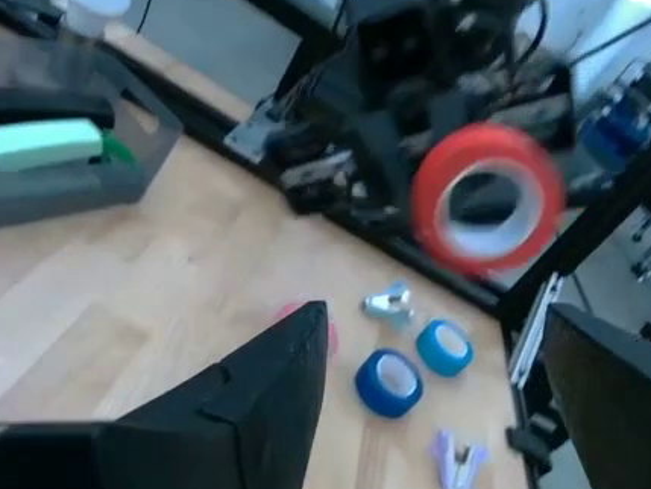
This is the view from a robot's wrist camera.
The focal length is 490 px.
<question>Which sideways direction, as seen in the image, moves the gripper away from the red tape roll at 492,149?
A) right B) left</question>
<answer>B)</answer>
<question>down or up in the image to keep the gripper away from the red tape roll at 492,149?
A) up B) down</question>
<answer>B)</answer>
